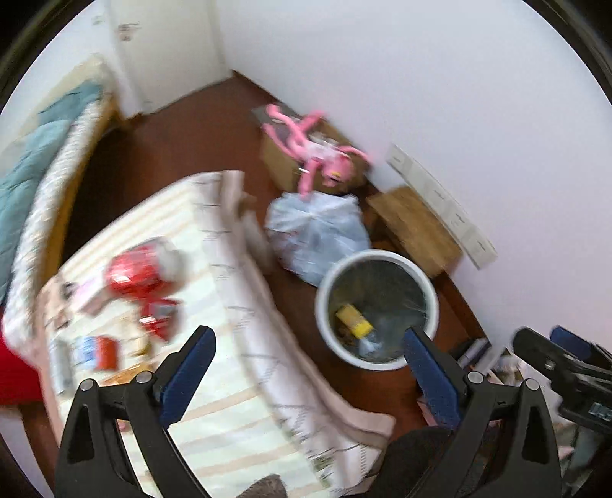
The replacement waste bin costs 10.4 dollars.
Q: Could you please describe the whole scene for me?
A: This is a fisheye view of a room with pale walls and a dark reddish-brown floor, with black gripper parts along the lower edge. A table with a striped cloth holds several small packages, and a bed stands beyond it on the left. Along the wall on the right are a cardboard box, a plastic bag, a round bin and a power strip.
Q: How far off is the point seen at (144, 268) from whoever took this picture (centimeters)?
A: around 24.9 centimeters
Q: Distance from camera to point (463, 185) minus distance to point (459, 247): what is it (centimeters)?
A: around -10.0 centimeters
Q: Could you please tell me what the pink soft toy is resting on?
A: A cardboard box
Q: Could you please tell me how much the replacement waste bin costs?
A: 10.4 dollars
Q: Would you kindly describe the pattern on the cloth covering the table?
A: The cloth has pale cream and beige stripes.
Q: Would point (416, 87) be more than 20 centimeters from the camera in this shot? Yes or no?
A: yes
